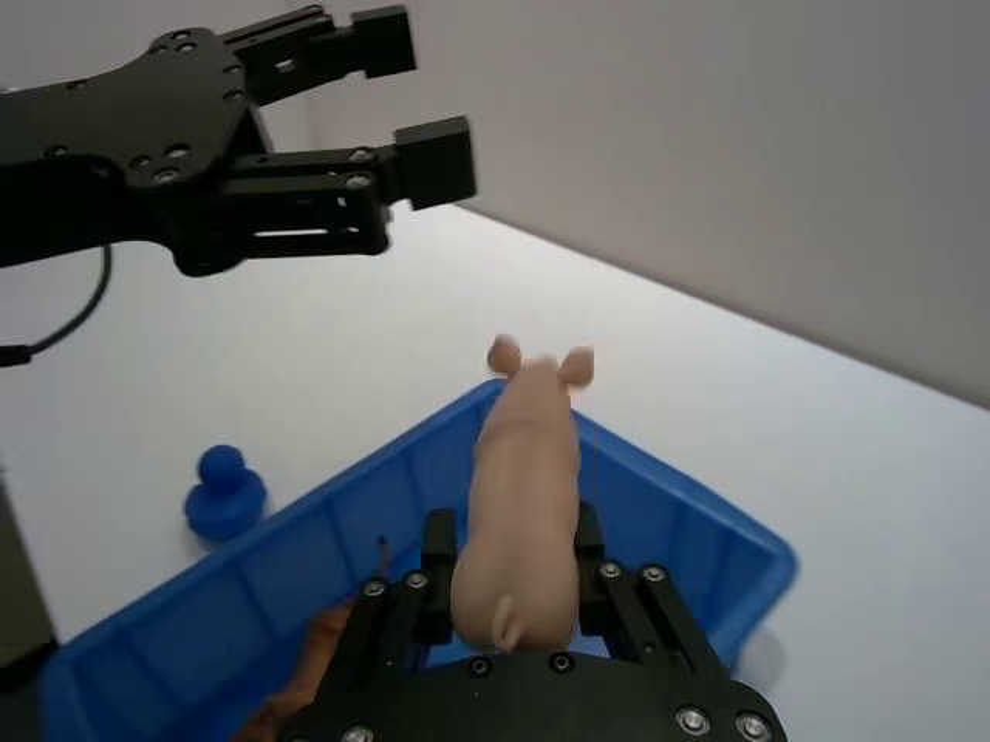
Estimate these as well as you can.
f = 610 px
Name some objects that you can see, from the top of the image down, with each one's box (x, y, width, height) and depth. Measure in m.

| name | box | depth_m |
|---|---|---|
| brown toy animal | [452, 335, 142, 317] | 0.119 |
| blue plastic bin | [43, 382, 754, 360] | 0.259 |
| blue knob toy | [184, 445, 82, 96] | 0.351 |

